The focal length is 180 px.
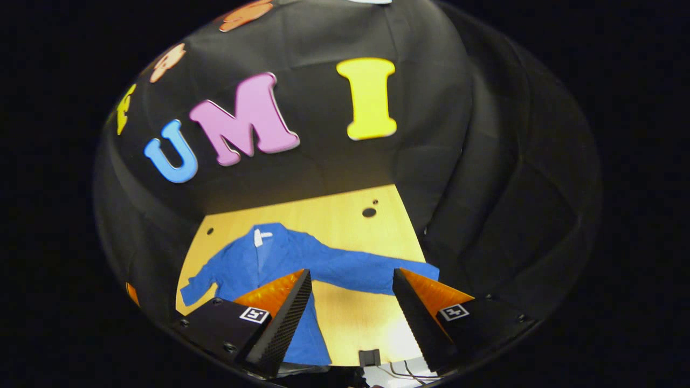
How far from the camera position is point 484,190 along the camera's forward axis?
54.1cm

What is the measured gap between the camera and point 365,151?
57.0 cm

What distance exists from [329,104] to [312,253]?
1.702ft

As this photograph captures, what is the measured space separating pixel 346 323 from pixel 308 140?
0.610 m

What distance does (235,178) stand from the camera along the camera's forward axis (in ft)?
1.969

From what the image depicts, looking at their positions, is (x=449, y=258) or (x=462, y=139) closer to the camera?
(x=462, y=139)

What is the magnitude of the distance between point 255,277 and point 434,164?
2.748 ft

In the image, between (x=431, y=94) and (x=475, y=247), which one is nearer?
(x=431, y=94)

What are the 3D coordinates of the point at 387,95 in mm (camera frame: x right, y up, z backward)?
(120, 335, -403)

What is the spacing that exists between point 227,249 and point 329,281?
0.501 meters

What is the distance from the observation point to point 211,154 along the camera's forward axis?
474mm

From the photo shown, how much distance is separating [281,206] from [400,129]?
0.630m

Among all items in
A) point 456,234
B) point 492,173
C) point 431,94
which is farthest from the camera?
point 456,234

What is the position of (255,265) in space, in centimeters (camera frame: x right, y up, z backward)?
(-32.3, -27.5, -51.1)

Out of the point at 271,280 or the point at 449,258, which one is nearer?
the point at 271,280

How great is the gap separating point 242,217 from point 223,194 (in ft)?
0.543

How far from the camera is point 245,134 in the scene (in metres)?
0.442

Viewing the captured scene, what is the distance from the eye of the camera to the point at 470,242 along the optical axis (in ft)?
2.250

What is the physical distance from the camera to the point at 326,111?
43.0 cm

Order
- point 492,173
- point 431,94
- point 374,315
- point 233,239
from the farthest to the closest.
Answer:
point 233,239 → point 492,173 → point 431,94 → point 374,315

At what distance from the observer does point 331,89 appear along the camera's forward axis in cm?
37.4

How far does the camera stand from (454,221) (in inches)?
29.38

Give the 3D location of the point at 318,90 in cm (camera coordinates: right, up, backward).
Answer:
(-7.3, 32.6, -37.3)
